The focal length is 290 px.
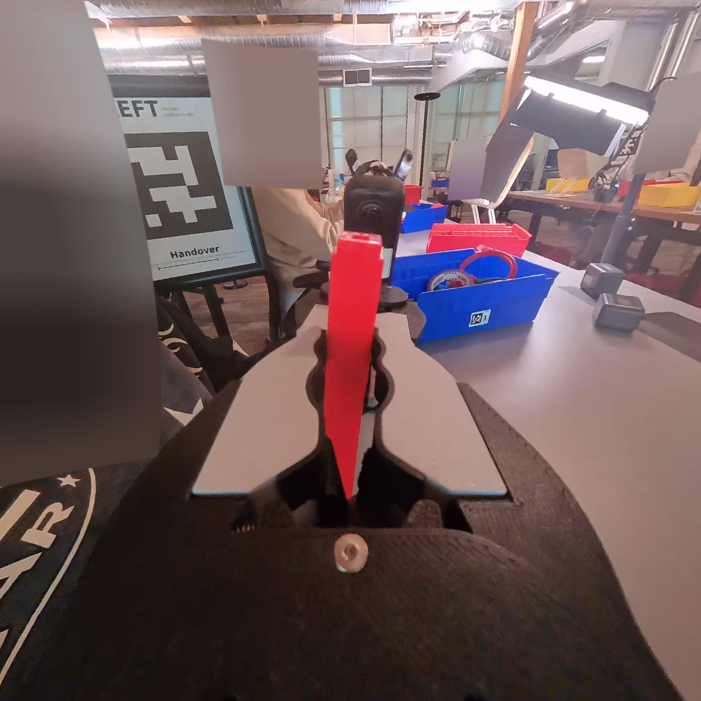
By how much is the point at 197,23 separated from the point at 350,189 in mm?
6132

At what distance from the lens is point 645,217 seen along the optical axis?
1801 mm

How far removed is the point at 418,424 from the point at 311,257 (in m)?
1.148

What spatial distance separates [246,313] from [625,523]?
2.544m

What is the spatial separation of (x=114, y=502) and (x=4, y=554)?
0.174ft

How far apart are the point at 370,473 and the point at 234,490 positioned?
26.7 centimetres

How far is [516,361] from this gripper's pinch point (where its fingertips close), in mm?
436

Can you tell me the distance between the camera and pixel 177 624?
0.042 meters

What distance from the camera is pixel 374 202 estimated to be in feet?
0.711

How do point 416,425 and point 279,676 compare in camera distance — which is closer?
point 279,676

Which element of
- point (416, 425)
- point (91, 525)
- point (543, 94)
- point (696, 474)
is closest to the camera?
point (416, 425)

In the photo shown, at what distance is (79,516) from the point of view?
0.629 feet

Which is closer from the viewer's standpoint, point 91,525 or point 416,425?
point 416,425

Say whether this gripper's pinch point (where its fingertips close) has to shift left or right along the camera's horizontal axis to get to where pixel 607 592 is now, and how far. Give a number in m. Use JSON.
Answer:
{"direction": "right", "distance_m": 0.043}

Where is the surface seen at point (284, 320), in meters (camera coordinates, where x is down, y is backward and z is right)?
(-0.123, -1.218, -0.271)

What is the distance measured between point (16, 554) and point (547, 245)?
12.199 feet

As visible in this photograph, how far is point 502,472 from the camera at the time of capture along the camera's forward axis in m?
0.068

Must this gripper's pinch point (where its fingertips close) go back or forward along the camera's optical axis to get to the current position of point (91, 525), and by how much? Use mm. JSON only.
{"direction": "forward", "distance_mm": 49}

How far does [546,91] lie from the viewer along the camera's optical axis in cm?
70.2

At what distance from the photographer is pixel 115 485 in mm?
215

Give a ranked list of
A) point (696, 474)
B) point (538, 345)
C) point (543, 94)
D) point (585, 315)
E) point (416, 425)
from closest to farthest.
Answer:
point (416, 425), point (696, 474), point (538, 345), point (585, 315), point (543, 94)

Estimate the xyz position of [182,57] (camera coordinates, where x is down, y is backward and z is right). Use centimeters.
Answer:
(-414.1, -415.7, -237.1)

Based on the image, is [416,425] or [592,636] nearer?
[592,636]

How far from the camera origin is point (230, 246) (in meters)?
0.554

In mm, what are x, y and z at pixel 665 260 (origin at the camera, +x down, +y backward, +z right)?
(-839, -2729, 2919)

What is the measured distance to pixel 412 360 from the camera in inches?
4.13

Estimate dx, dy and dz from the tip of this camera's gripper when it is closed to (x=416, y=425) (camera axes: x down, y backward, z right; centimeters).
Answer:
(2.9, 6.5, 1.8)
